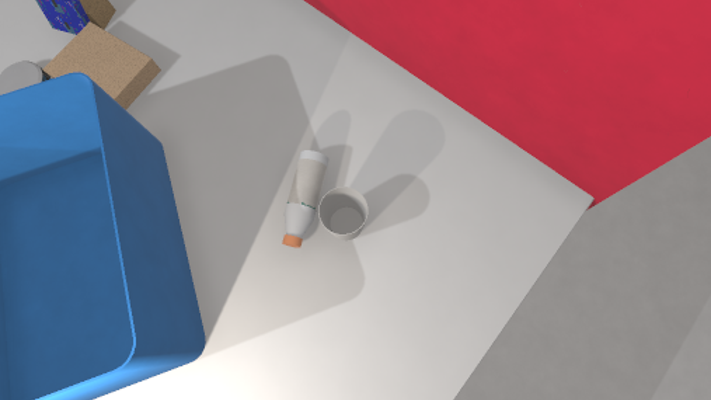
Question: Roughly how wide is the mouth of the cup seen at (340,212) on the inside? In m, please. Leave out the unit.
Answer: 0.071

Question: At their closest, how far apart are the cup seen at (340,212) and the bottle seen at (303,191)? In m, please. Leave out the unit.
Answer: 0.019

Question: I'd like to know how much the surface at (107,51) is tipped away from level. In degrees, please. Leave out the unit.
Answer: 0

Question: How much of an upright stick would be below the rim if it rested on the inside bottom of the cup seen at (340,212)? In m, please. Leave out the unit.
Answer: 0.081

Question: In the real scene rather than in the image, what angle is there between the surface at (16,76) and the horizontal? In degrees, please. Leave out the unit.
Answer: 0

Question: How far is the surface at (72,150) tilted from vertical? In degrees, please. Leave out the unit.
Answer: 0

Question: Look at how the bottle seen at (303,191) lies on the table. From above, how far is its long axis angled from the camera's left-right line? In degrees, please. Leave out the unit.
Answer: 78

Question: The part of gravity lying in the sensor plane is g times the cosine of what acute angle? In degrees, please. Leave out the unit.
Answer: 74

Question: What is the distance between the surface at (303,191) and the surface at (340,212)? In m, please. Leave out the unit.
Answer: 0.075

